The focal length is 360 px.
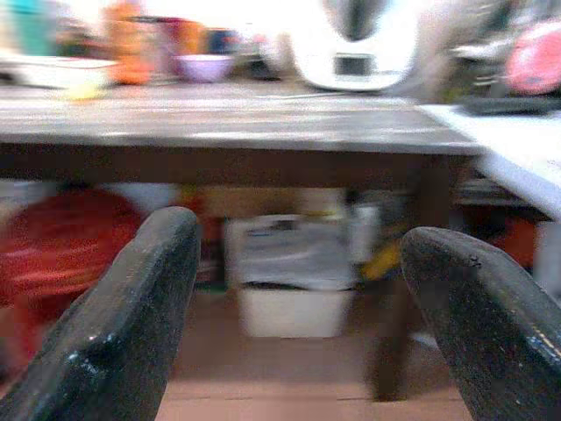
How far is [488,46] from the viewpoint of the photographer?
0.89 m

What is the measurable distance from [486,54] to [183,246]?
104.1 cm

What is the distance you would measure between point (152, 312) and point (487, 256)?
70 mm

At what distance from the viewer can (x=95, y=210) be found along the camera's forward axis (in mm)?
855

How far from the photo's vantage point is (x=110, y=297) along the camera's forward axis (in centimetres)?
6.2

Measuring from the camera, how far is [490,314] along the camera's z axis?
0.07 m

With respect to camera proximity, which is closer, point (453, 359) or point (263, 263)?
point (453, 359)

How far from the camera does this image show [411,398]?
91.4 centimetres

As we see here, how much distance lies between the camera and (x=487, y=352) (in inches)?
2.69

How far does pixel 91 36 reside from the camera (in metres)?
0.97

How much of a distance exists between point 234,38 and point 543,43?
76.5cm

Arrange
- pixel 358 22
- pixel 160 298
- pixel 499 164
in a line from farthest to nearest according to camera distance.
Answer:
pixel 358 22
pixel 499 164
pixel 160 298

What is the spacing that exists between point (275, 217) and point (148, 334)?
1006 mm

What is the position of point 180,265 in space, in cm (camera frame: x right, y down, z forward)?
(-2.4, 1.3, 8.1)

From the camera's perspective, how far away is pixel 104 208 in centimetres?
86.1

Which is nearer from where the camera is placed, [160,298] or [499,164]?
[160,298]

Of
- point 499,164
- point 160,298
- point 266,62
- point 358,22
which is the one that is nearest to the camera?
point 160,298

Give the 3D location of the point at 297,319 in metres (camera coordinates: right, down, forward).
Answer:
(0.037, 0.326, 1.034)

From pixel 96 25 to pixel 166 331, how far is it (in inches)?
46.11

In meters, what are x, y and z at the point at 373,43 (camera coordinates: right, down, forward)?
(0.221, -0.410, 0.883)

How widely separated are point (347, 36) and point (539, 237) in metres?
0.75

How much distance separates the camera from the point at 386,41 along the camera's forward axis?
0.88 m

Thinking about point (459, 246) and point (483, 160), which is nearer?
point (459, 246)
